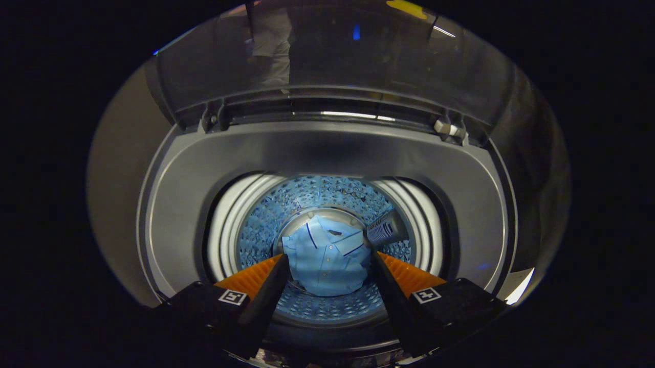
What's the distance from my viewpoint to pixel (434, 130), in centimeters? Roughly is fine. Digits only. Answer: 14
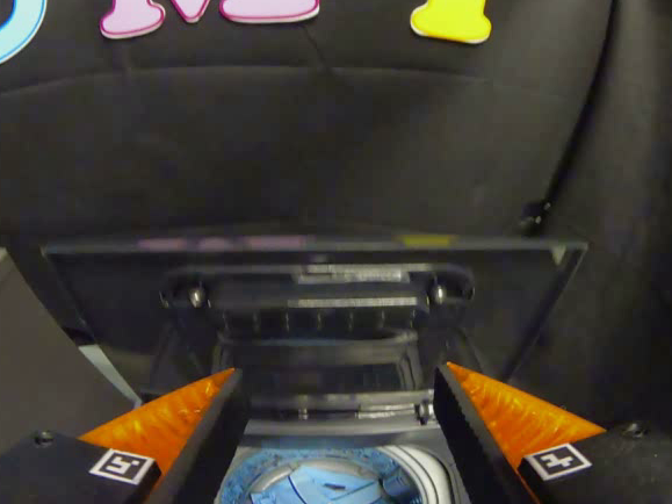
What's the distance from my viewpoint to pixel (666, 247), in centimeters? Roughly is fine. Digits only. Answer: 51
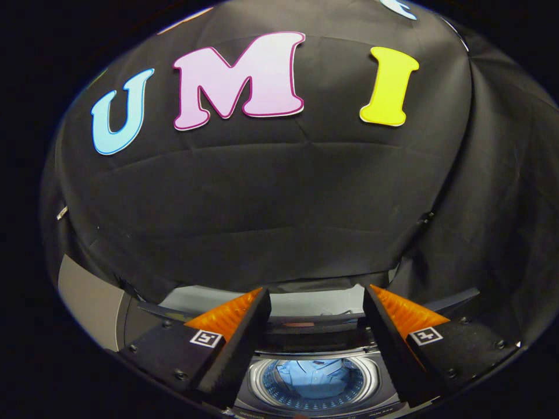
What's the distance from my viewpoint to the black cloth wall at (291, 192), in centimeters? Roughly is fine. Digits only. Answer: 57
